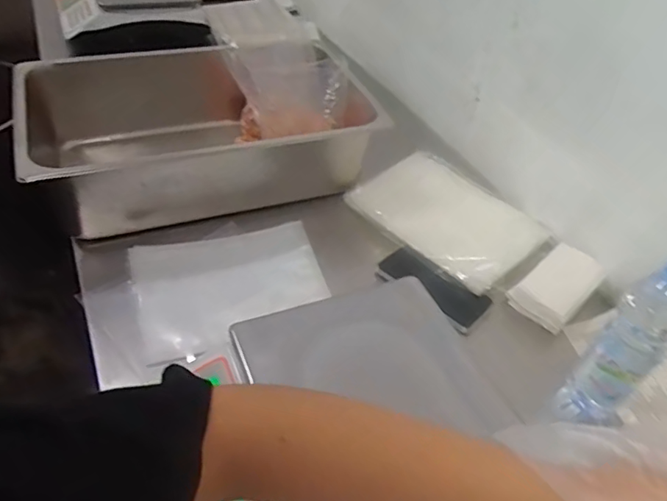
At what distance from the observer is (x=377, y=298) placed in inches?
23.96

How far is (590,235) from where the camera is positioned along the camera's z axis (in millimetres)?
823

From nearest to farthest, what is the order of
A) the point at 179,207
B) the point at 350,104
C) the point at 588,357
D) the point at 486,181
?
the point at 588,357
the point at 179,207
the point at 350,104
the point at 486,181

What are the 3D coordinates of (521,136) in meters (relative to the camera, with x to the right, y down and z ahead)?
(0.326, -0.198, 0.946)

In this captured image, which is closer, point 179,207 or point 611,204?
point 611,204

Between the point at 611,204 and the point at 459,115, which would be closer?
the point at 611,204

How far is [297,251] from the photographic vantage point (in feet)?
2.75

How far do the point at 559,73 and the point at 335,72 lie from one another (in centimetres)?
34.7

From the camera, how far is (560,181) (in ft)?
2.85

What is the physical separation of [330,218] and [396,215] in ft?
0.36

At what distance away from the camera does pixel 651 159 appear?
0.69 metres

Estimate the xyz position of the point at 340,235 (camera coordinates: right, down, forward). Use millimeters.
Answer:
(12, -25, 869)

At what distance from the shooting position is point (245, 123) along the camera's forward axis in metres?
1.07

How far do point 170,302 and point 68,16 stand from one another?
1.01m

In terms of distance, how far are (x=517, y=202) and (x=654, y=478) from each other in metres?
0.78

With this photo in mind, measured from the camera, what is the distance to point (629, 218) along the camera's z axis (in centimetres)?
73.2

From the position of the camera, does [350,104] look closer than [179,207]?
No

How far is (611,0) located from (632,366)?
47.1 centimetres

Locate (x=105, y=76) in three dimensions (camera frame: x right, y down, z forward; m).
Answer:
(-0.421, -0.322, 1.006)

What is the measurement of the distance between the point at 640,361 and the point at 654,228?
187 mm

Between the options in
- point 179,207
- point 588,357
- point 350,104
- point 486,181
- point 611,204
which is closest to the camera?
point 588,357

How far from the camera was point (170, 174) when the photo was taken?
30.69 inches

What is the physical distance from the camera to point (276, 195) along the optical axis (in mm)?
904
